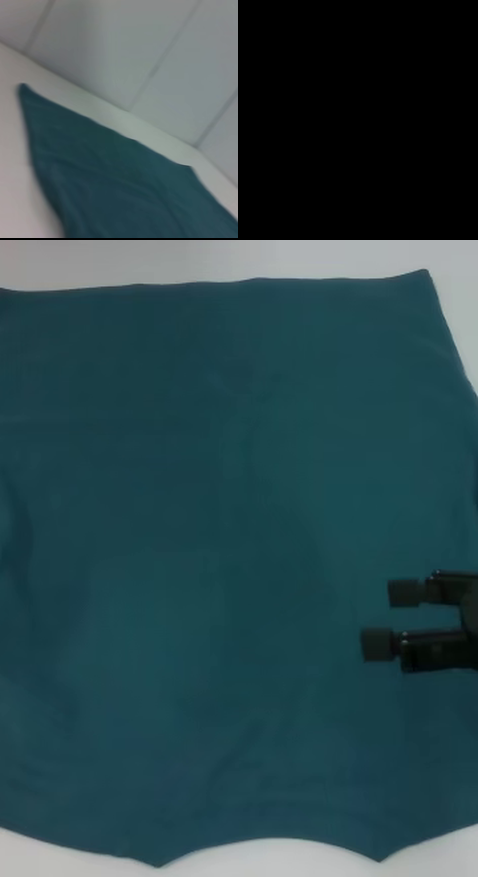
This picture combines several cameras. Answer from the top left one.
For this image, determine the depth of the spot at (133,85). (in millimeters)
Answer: approx. 1069 mm
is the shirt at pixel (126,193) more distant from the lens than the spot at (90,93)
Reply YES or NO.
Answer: NO
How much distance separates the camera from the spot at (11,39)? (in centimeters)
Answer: approx. 87.8 cm
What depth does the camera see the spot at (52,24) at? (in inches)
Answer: approx. 35.3 in
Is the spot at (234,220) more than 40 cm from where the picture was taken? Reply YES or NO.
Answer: YES
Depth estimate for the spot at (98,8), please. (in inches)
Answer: approx. 36.2 in
